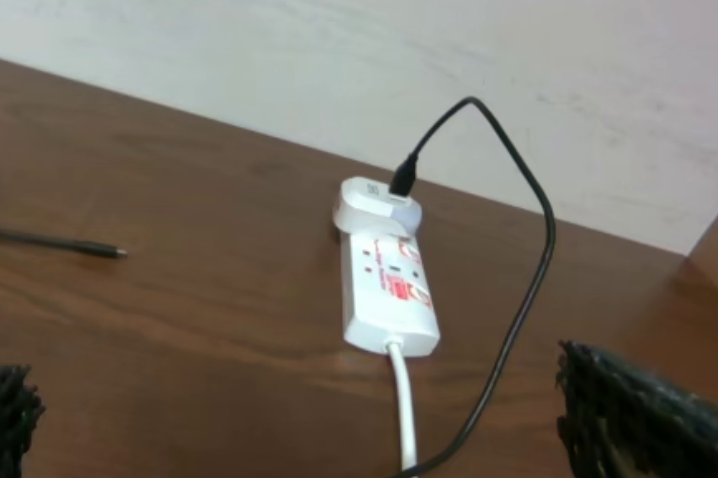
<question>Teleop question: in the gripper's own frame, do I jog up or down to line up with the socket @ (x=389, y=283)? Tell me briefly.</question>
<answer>It's down in the gripper's frame.</answer>
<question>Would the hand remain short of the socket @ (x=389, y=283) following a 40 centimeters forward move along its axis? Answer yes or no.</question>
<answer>No</answer>
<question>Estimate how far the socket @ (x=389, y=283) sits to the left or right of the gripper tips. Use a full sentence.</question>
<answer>Compared with the fingertips, the socket @ (x=389, y=283) sits off to the side by 7.5 centimeters to the right.</answer>
